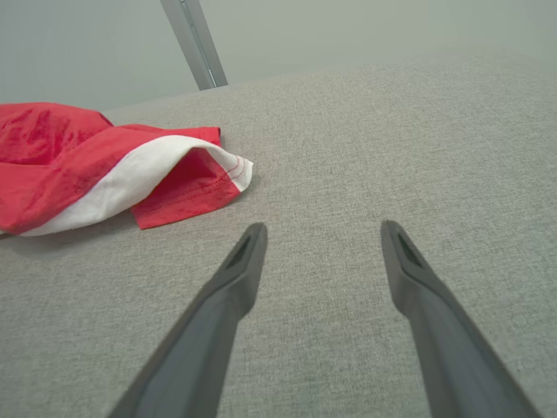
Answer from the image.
Distance of the garment at x=29, y=157 from the lens in m? A rough figure will do.
0.25

In this picture, how far from the camera is the point at x=314, y=335 in m? A rough figure will do.
0.14

How much distance separates the camera from the point at x=425, y=168 in m? A rough figure will do.
0.19

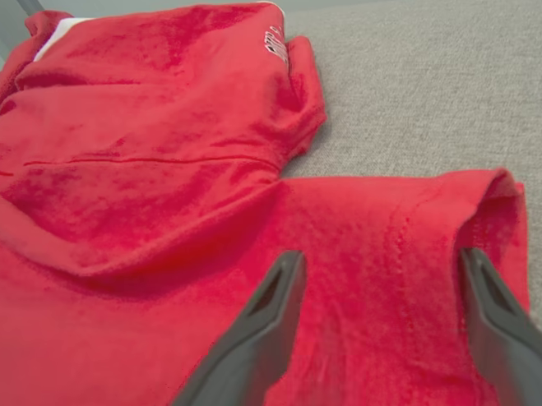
Distance of the point at x=144, y=182 from the lens in m? A rough figure will do.
0.18

In this picture, how far from the camera is the point at x=331, y=210 in m? A rough figure will do.
0.12

How much distance separates the camera from the point at x=539, y=404 in m? A rough figure will do.
0.06

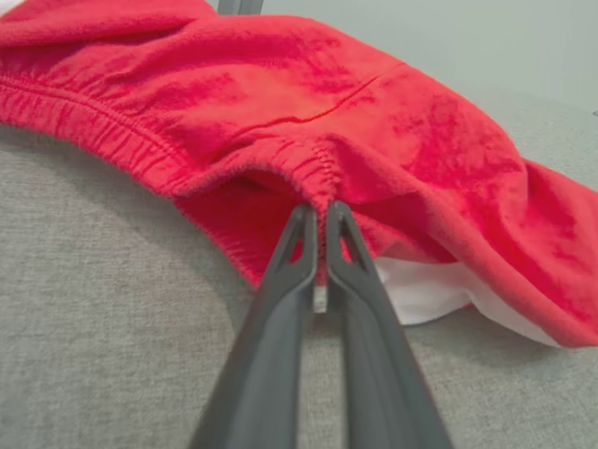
Distance of the garment at x=308, y=101 from the lens in m? A rough figure will do.
0.16

In this picture, how far from the camera is the point at x=574, y=193 in m? A rough figure will do.
0.19

How much distance separates the camera from the point at x=5, y=429 in m? A rough figure will do.
0.10

